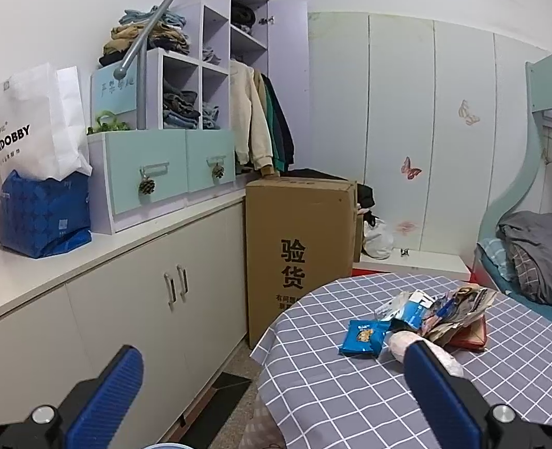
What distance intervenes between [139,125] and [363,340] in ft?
3.002

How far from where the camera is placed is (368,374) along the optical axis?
390 millimetres

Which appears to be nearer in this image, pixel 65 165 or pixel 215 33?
pixel 65 165

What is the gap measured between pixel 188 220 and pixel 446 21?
6.093ft

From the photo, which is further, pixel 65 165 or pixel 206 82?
pixel 206 82

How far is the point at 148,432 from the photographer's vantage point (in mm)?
805

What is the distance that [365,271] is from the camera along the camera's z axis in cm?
160.4

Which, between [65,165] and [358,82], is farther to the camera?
[358,82]

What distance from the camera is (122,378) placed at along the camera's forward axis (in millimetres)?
87

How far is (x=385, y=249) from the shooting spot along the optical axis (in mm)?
1701

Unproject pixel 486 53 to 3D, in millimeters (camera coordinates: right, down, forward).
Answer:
(1262, -1073, 1406)

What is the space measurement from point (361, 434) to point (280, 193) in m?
1.064

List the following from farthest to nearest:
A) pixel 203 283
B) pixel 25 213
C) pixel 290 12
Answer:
pixel 290 12 > pixel 203 283 > pixel 25 213

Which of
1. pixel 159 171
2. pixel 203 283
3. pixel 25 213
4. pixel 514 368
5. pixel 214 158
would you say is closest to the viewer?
pixel 514 368

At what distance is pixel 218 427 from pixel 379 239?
1.240 m

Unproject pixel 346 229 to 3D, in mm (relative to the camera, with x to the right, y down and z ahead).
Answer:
(280, 17, 1247)

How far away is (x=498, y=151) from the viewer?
5.033 feet

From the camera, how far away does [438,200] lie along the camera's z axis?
1.737 meters

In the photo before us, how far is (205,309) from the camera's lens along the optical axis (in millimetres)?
1146

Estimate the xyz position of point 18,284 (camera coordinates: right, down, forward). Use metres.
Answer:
(-0.537, 0.109, 0.495)

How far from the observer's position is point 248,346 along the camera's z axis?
1.550m

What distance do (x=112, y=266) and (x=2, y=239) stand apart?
43.4 centimetres

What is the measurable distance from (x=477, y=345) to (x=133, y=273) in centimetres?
79.2
